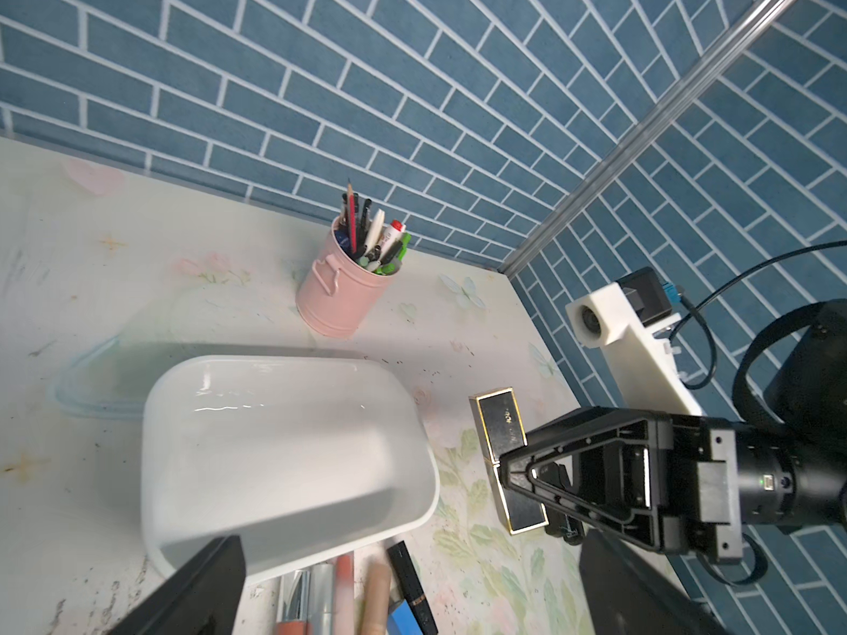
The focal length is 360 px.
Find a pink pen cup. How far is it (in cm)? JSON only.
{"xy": [338, 294], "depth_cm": 42.5}
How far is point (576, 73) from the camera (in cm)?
56.9
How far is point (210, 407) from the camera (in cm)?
33.7
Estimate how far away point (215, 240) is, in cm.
44.9
